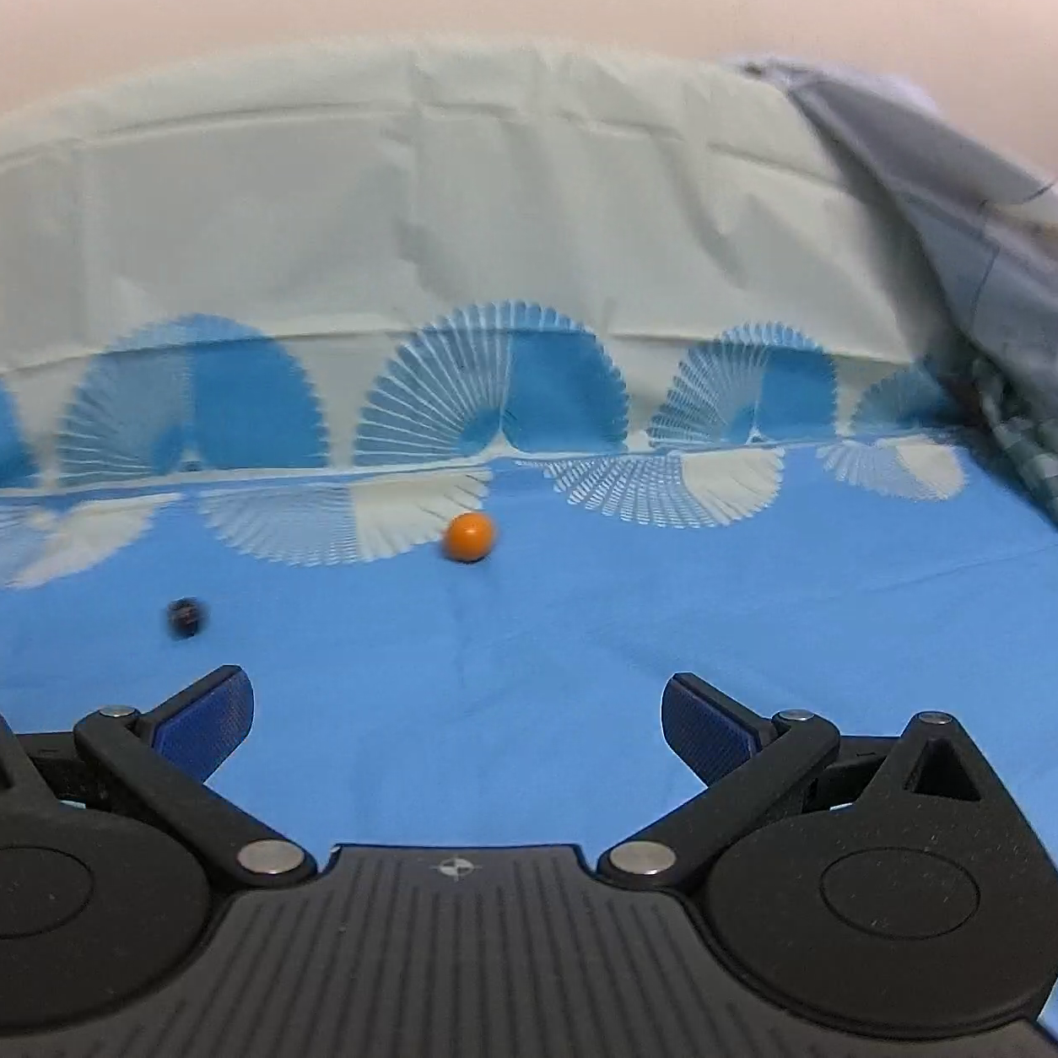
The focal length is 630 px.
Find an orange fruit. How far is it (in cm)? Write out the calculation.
Pixel: (471, 534)
Opposite edges: (443, 537), (495, 537)
Apparent size = 495 - 443 = 52 px
Physical size ~ 3.9 cm
Depth = focal length * physical size / apparent size = 630 * 3.9 / 52 = 47.2 cm
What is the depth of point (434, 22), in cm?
54.0
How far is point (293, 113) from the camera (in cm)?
48.2
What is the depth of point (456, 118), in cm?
50.8
